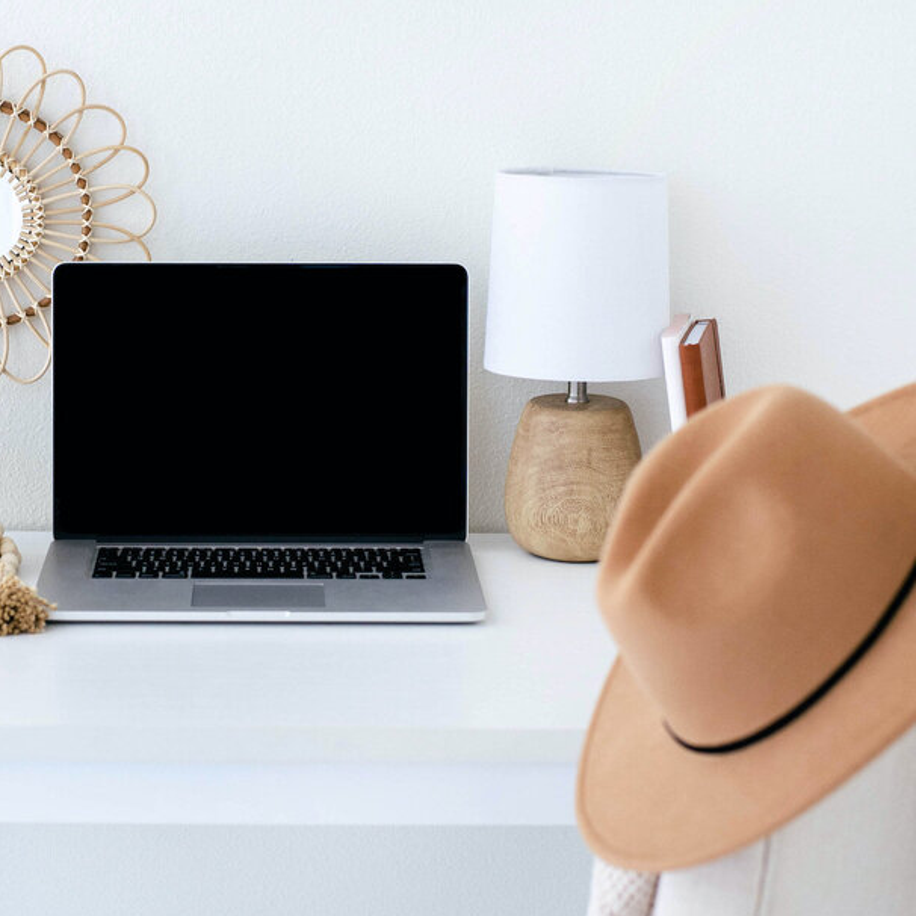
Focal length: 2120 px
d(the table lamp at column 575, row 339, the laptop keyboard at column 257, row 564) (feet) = 1
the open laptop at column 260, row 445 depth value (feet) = 6
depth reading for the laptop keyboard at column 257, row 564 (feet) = 6
